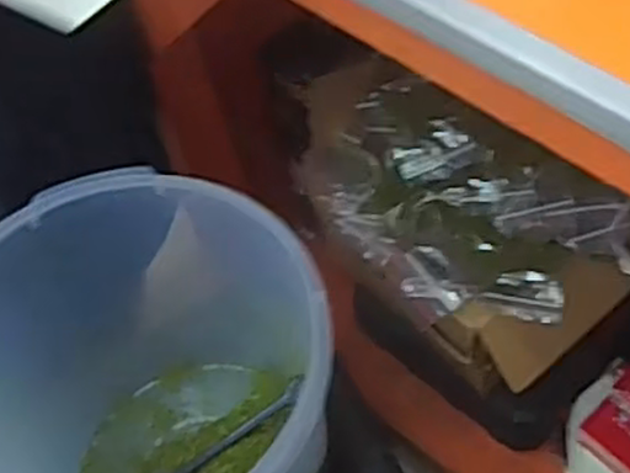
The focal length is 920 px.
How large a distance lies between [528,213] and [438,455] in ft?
1.132

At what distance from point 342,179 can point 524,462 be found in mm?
381

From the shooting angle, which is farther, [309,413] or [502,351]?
[502,351]

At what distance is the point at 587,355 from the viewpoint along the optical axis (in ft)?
3.266

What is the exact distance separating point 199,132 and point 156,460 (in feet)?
1.052

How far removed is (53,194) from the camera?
23.73 inches

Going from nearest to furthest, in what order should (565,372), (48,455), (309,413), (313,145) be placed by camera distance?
(309,413), (48,455), (313,145), (565,372)

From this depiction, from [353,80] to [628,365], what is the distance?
425mm

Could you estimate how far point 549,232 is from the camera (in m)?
0.806

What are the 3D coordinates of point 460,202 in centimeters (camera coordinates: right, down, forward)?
(13.2, -3.1, 82.8)

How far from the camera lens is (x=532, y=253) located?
31.87 inches

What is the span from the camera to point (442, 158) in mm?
841

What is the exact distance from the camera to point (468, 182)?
0.828m

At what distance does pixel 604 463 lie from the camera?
3.014 ft

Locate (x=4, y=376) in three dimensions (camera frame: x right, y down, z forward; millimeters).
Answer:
(-211, 95, 636)

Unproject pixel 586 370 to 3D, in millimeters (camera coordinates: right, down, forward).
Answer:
(300, 148, 995)

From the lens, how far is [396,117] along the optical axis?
858mm

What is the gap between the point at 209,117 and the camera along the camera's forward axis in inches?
35.12

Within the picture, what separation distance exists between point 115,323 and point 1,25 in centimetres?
26.1

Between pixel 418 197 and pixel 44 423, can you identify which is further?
pixel 418 197

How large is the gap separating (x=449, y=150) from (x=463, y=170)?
0.023m

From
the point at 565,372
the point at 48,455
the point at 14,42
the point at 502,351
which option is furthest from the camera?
the point at 565,372

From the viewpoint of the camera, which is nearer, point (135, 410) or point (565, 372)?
point (135, 410)
